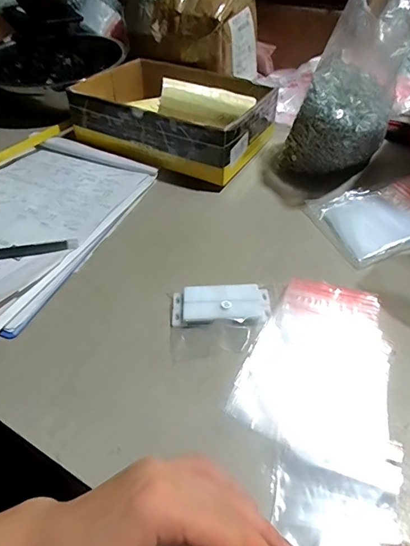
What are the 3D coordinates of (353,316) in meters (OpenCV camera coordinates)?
(0.131, 0.039, 0.359)

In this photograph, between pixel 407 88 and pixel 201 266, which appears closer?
pixel 201 266

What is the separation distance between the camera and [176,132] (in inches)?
19.54

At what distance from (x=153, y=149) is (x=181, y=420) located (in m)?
0.354

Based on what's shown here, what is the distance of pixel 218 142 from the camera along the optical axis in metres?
0.481

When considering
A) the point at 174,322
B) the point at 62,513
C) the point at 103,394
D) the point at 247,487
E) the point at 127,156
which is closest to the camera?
the point at 62,513

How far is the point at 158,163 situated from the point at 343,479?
1.365 ft

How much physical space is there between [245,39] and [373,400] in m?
0.561

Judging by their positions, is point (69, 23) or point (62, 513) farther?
point (69, 23)

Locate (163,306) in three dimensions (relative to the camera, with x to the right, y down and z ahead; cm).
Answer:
(-4.1, 3.3, 39.5)

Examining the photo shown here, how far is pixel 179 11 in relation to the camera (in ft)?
1.938

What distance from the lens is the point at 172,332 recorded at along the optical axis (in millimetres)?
374

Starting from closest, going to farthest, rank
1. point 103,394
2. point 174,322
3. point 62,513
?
point 62,513 < point 103,394 < point 174,322

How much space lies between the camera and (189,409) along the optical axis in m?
0.325

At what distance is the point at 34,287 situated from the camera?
394mm

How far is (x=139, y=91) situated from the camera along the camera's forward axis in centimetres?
65.7

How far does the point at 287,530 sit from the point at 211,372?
0.126m

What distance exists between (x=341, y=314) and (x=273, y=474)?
147 mm

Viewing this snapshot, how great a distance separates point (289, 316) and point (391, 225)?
188 mm

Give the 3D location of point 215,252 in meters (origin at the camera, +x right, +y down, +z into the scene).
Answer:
(0.012, -0.023, 0.446)

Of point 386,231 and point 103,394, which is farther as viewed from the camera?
point 386,231

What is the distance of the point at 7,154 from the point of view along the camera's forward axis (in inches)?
21.09

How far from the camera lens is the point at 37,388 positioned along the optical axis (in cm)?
33.7
